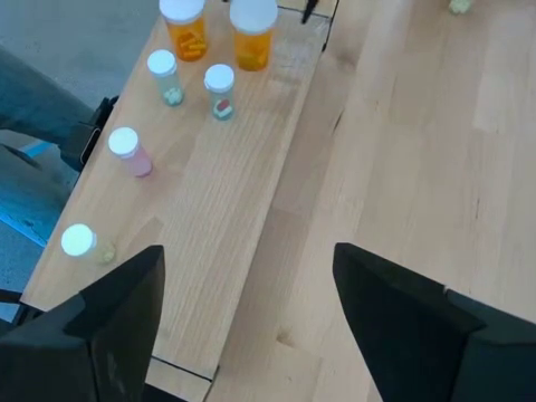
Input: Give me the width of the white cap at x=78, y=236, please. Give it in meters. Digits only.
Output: 0.027
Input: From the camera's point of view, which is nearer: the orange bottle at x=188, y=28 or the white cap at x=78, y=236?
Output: white cap
